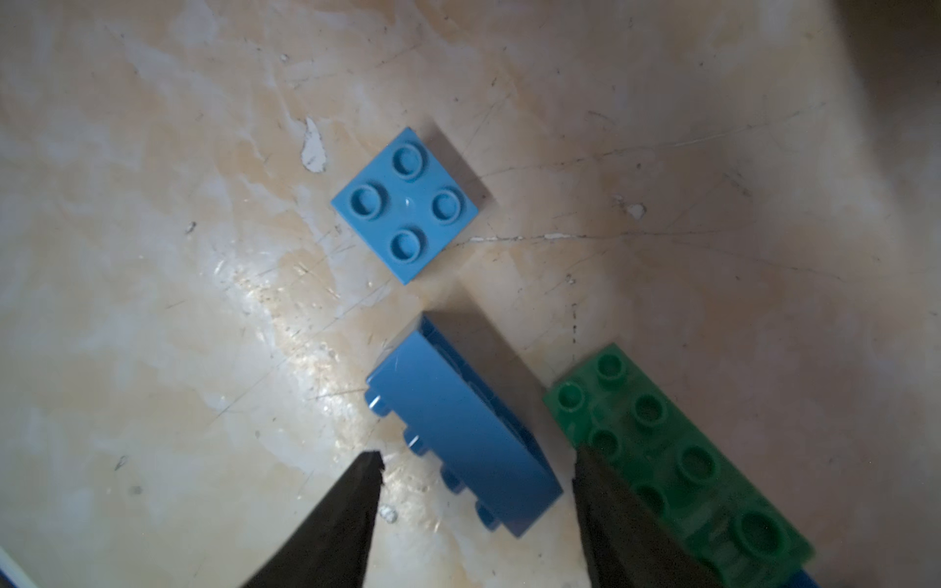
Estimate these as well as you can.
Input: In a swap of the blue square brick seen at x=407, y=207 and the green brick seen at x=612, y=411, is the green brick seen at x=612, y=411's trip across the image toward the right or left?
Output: Left
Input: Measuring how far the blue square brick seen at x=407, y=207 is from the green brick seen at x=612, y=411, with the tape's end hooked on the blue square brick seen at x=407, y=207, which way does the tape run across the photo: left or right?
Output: Right
